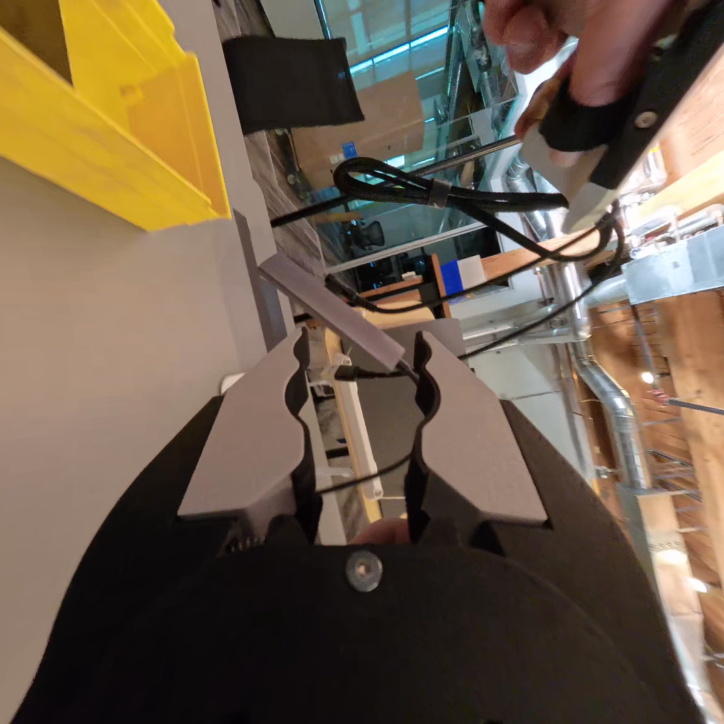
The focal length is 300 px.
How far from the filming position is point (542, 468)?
7.2 cm

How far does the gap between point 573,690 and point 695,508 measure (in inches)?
182.09

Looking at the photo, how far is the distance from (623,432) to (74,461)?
151.27 inches

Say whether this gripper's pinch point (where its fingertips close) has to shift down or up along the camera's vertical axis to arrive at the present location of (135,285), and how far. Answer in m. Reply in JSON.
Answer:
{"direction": "up", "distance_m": 0.069}

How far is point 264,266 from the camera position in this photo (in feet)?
0.615

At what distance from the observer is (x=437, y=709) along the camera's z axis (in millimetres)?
37

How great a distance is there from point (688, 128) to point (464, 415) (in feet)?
12.877

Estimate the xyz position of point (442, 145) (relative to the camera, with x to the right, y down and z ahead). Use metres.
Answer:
(1.189, -3.199, 4.485)

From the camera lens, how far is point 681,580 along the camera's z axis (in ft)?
9.105

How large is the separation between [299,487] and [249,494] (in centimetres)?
1.1

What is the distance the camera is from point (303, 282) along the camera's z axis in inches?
7.39

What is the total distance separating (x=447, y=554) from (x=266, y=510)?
0.122ft

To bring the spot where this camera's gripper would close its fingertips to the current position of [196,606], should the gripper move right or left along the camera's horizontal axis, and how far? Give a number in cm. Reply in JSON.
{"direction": "left", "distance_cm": 2.5}

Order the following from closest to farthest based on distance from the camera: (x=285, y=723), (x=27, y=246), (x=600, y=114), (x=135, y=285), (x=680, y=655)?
(x=285, y=723) < (x=600, y=114) < (x=27, y=246) < (x=135, y=285) < (x=680, y=655)

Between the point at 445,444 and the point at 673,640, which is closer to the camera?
the point at 445,444

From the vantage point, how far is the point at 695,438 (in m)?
2.584

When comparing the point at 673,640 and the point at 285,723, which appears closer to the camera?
the point at 285,723

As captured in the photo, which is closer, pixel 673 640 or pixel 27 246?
pixel 27 246

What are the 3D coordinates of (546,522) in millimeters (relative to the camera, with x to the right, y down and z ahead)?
(37, 32, 61)

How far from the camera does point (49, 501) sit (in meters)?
0.214

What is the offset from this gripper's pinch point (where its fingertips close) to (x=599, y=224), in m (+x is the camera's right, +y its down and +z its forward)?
(0.150, -0.072, 0.039)

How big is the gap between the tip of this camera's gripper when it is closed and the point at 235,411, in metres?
0.081

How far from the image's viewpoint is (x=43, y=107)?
0.657 ft

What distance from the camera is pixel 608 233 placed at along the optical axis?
191 millimetres

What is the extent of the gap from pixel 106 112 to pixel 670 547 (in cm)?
441.2

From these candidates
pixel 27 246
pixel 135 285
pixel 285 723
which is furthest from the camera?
pixel 135 285

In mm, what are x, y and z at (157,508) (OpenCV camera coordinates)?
(-42, 30, 62)
